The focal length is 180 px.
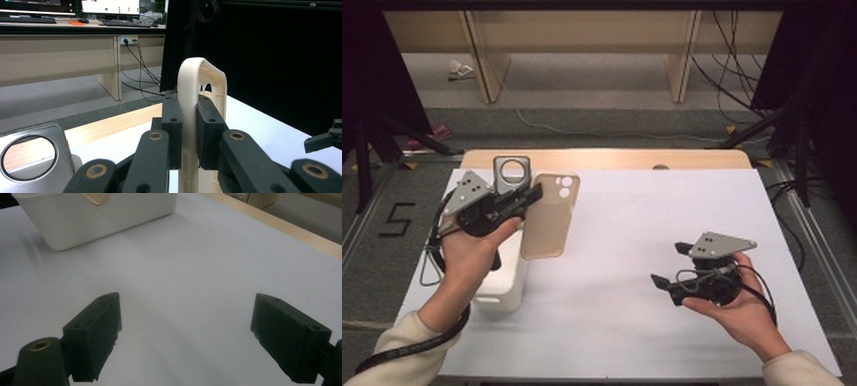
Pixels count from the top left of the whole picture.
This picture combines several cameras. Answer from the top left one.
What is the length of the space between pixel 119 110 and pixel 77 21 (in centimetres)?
86.7

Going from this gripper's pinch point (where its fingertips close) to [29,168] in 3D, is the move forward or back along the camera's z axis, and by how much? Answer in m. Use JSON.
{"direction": "forward", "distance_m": 0.102}

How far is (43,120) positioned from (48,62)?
0.496 meters

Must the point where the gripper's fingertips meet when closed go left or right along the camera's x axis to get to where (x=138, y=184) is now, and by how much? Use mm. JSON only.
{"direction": "left", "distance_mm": 18}

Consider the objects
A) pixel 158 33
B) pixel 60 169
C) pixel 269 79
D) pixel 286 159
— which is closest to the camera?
pixel 60 169

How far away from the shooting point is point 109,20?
5.750 ft

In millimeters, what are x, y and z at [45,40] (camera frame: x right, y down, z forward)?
(-921, -414, 1275)

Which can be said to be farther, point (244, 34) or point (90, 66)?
point (90, 66)

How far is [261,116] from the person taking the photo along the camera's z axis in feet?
1.835

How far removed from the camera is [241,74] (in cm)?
122.6

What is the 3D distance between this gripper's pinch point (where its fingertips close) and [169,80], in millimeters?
1549

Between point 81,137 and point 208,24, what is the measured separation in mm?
1185

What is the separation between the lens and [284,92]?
3.414 ft

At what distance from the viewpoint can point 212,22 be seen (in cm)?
125.3

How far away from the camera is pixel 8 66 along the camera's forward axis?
1.231 m

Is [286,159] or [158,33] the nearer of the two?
[286,159]

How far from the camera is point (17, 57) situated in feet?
4.053

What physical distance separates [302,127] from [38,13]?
2.139 meters

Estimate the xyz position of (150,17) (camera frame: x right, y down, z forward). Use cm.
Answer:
(-22.0, -85.5, 187.4)

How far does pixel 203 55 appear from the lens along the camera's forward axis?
1.436 m

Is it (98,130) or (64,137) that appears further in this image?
(98,130)

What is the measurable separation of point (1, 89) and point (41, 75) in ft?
2.939

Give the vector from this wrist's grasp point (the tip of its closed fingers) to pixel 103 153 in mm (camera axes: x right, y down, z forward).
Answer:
(-151, 112, 253)

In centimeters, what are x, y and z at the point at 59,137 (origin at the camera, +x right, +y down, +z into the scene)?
(-14.7, 5.3, 22.8)

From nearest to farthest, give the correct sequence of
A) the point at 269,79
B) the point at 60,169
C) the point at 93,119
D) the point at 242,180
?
the point at 242,180 → the point at 60,169 → the point at 269,79 → the point at 93,119

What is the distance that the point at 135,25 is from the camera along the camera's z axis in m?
1.657

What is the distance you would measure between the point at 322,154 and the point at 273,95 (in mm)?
738
